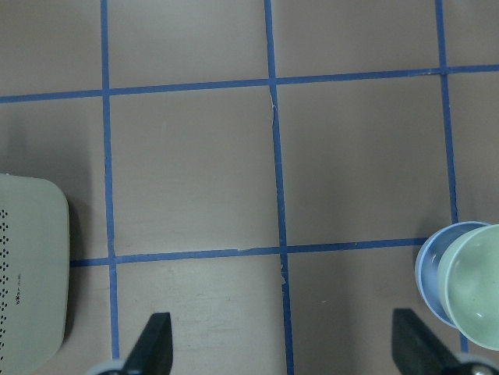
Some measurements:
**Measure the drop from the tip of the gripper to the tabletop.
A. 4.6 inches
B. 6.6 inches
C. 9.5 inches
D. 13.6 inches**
D

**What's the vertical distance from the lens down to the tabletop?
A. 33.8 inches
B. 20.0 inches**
B

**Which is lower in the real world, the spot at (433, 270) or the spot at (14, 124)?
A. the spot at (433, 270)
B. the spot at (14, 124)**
B

